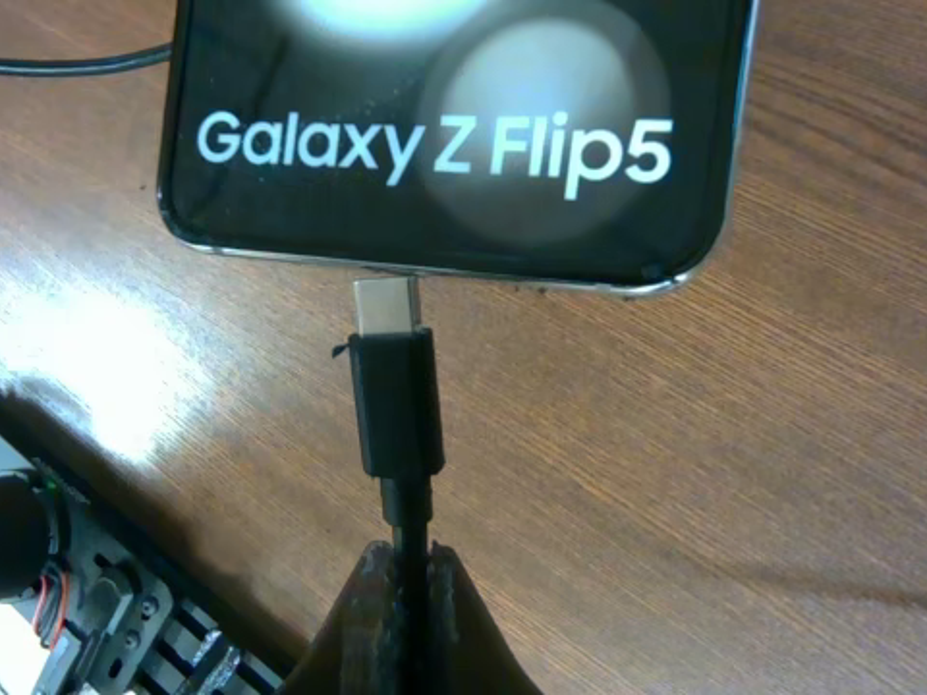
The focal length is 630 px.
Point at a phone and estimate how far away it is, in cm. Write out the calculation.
Position in the image: (487, 138)
Edges: (163, 147), (736, 147)
Size in pixels = 736 - 163 = 573 px
Physical size ≈ 7.2 cm
Distance from the camera = focal length · physical size / size in pixels = 630 · 7.2 / 573 = 7.9 cm
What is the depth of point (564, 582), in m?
0.285
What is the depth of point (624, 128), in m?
0.071
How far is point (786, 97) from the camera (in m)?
0.278
